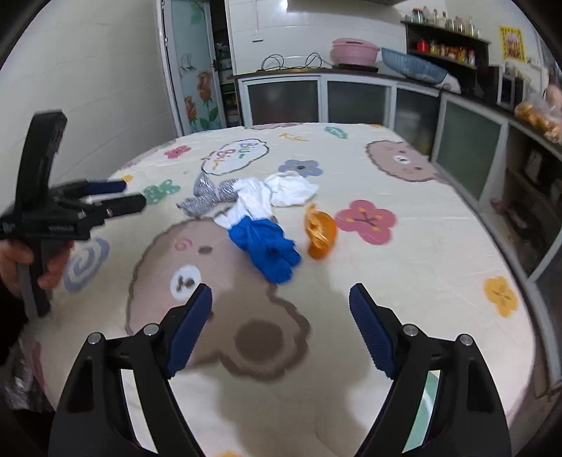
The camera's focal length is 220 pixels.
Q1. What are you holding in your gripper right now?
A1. Nothing.

Q2. The orange peel near <319, 230> is how far from the camera?
A2. 228 millimeters

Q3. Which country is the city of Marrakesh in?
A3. Marrakesh is in Morocco.

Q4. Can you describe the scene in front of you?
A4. A table with a white, flower-patterned covering has a small pile of crumpled items on it, in grey, white, blue and orange. Another black gripper is held by a person on the left. Behind the table are cabinets, a counter with bowls and a pink pot, and shelves holding jars and bottles.

Q5. Say which is nearer to the lens: the silver wrapper near <207, 196> or the point near <266, 246>.
A5. the point near <266, 246>

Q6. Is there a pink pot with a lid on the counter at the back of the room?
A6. Yes, there is a pink lidded pot on the back counter.

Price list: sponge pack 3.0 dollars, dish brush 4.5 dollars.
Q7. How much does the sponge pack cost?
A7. 3.0 dollars.

Q8. depth of point <153, 107>
A8. 1374 millimeters

